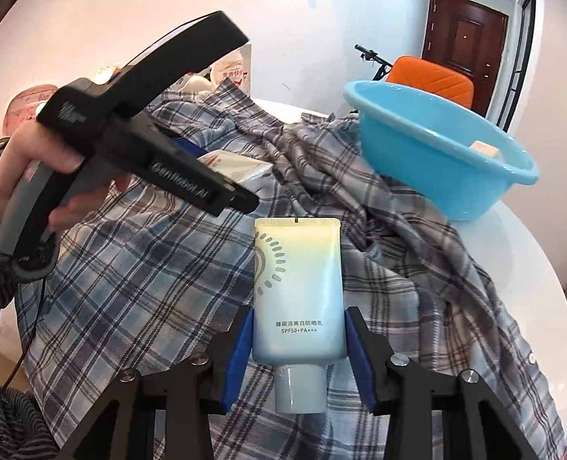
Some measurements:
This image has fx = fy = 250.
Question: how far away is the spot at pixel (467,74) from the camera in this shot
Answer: 92.9 in

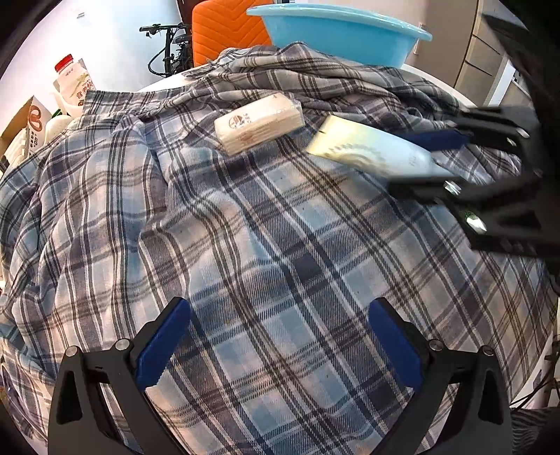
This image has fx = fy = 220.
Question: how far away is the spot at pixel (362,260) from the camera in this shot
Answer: 5.5 in

